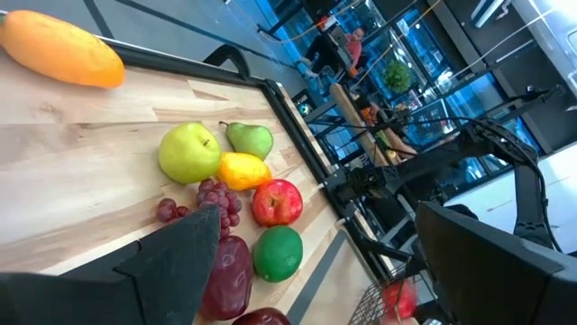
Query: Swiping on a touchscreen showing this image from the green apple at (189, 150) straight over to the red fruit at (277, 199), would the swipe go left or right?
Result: right
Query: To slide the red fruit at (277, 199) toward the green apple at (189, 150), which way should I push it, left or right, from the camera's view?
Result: left
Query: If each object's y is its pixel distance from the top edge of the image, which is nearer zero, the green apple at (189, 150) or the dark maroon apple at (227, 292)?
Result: the green apple
